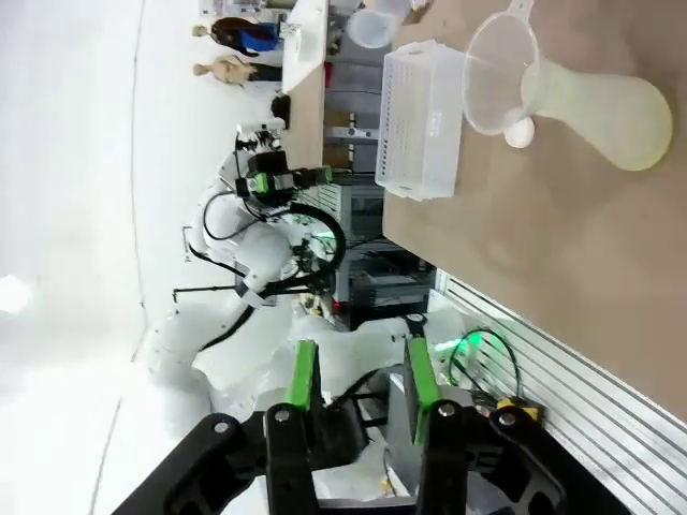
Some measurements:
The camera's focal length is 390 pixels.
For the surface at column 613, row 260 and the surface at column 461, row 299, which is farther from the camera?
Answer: The surface at column 461, row 299.
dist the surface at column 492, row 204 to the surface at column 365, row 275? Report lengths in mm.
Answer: 1826 mm.
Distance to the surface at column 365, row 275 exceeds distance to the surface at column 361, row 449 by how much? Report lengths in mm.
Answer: 335 mm.
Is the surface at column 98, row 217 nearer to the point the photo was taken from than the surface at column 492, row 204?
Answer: No.
